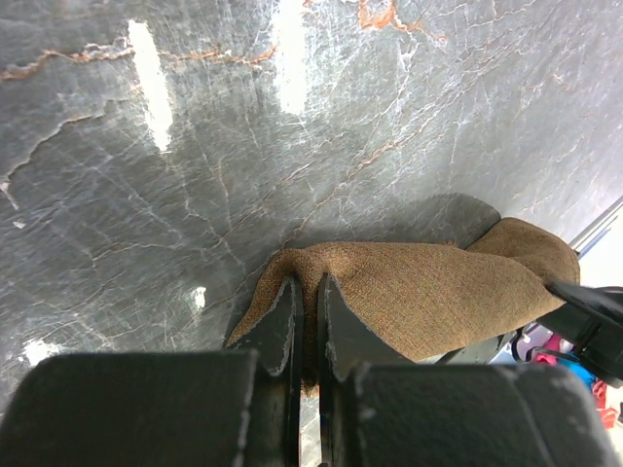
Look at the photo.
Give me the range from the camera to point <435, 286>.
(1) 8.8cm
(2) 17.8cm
2

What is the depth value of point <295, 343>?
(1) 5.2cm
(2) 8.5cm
2

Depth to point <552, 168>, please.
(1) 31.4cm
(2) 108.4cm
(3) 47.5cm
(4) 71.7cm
1

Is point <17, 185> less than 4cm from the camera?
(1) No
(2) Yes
1

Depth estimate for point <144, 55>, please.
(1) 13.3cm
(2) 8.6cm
2

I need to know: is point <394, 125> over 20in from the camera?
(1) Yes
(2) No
2

